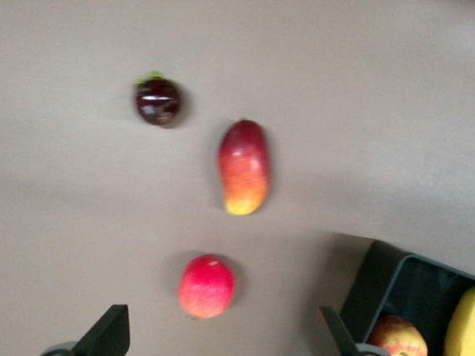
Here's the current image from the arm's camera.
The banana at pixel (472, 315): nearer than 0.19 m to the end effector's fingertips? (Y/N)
N
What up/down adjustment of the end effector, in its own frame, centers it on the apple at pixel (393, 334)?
down: 0.134 m
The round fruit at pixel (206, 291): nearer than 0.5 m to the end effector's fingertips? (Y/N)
Y
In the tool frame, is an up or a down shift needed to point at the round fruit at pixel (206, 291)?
down
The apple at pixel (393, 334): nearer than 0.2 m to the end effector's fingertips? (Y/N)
N
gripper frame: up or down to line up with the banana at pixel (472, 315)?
down
